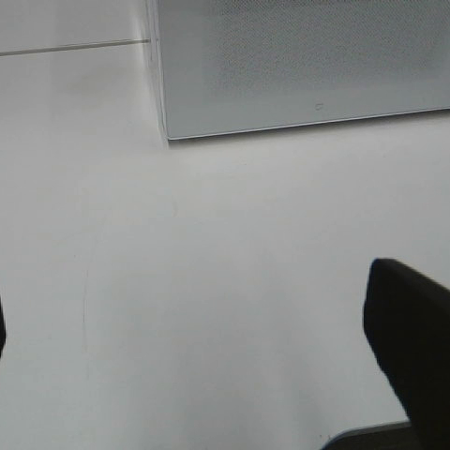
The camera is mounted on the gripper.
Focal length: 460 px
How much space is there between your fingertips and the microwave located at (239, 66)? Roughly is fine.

0.40 m

